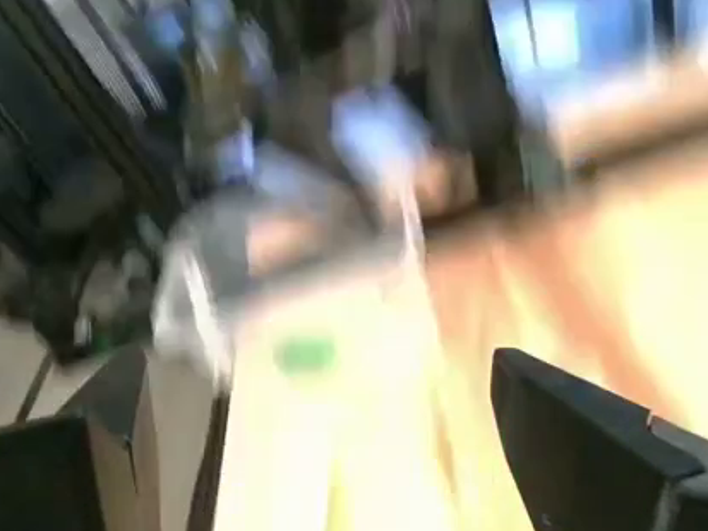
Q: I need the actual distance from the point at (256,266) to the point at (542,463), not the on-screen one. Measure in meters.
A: It comes to 0.583 m.
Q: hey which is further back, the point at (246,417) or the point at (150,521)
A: The point at (246,417) sits farther back.
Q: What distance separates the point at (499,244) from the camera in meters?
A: Roughly 0.631 m.
